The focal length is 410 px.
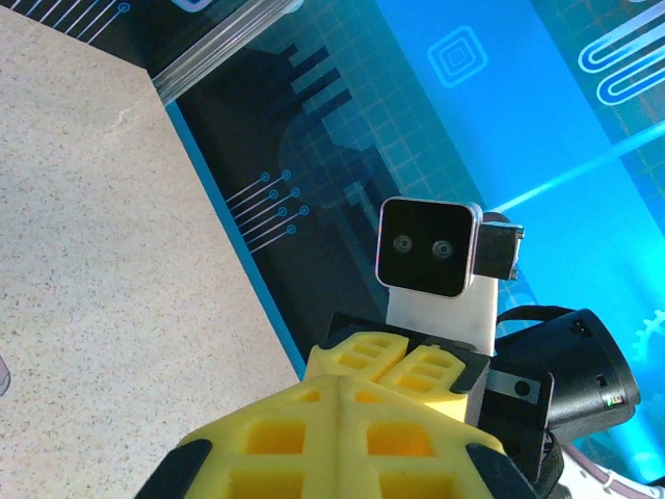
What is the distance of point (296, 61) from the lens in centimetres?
72.0

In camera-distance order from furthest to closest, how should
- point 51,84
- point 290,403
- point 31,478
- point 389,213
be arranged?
1. point 51,84
2. point 31,478
3. point 389,213
4. point 290,403

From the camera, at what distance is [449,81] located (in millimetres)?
647

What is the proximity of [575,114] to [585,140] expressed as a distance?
0.042m

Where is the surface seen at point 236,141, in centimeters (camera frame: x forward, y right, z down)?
(77.1, -18.3, -20.4)

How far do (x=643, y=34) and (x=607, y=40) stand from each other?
43mm

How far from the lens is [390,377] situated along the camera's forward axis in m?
0.125

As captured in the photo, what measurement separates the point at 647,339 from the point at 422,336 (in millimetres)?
600

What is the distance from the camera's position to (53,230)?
422 mm

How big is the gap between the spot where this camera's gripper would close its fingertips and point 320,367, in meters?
0.036

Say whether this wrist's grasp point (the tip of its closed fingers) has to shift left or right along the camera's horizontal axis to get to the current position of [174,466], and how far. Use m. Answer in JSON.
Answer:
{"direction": "left", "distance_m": 0.024}

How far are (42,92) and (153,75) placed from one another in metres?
0.295

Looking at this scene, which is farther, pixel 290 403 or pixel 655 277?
pixel 655 277

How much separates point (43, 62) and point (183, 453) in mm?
643

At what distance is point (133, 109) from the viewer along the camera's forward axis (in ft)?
2.124

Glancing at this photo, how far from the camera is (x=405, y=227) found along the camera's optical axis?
183 millimetres

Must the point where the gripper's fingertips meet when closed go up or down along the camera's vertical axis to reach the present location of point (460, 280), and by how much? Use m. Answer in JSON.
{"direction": "up", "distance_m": 0.021}

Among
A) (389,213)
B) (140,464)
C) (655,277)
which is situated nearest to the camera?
(389,213)

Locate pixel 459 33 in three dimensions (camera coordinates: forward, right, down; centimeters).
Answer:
(63.6, 20.2, -34.1)

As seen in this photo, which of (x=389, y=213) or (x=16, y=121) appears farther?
(x=16, y=121)

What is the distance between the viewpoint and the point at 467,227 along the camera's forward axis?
0.171m

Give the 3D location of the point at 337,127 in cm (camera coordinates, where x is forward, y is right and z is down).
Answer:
(70.9, 0.8, -21.3)

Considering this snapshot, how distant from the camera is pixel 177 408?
0.452 meters

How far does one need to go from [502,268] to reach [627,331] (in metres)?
0.572

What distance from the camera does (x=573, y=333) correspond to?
0.727 feet

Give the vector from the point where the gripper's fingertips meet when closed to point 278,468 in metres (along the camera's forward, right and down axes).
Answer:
(-0.036, -0.009, -0.003)

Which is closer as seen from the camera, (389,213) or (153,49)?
(389,213)
